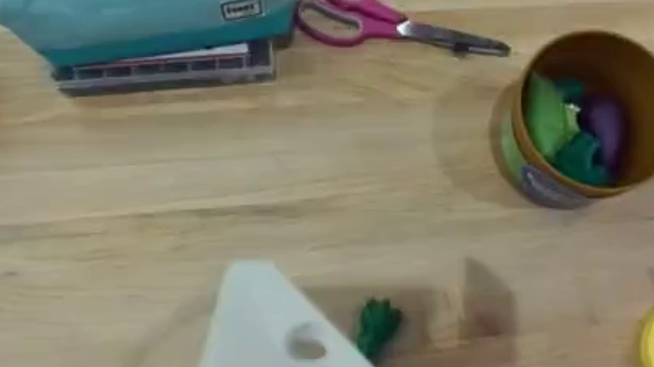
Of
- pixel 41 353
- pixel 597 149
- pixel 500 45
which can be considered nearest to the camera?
pixel 41 353

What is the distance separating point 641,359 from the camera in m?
0.528

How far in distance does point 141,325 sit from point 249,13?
0.306 metres

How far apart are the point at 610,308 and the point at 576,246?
0.066 meters

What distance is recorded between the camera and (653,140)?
54.1 centimetres

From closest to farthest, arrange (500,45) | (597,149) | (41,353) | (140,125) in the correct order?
1. (41,353)
2. (597,149)
3. (140,125)
4. (500,45)

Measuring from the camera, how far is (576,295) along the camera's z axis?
1.774 ft

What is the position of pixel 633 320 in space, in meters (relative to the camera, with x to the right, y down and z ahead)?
(0.292, 0.130, 0.539)

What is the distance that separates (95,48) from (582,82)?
1.558ft

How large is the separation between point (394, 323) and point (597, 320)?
19.3cm

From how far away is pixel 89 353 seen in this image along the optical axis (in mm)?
521

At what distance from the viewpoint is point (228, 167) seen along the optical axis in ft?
1.923

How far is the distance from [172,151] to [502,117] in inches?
13.06

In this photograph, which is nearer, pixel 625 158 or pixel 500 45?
pixel 625 158

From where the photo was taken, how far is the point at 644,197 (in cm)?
58.3

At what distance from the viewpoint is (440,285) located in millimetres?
544

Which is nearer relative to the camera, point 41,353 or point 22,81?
point 41,353

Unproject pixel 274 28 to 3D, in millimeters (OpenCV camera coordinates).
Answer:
(-52, -156, 622)

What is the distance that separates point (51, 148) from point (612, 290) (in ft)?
1.797

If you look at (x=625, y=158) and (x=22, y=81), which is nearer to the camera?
(x=625, y=158)

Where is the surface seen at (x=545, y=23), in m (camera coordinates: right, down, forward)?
(0.255, -0.187, 0.688)

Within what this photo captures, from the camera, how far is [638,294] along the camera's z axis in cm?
54.3

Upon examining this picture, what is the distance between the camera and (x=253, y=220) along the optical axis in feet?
1.857
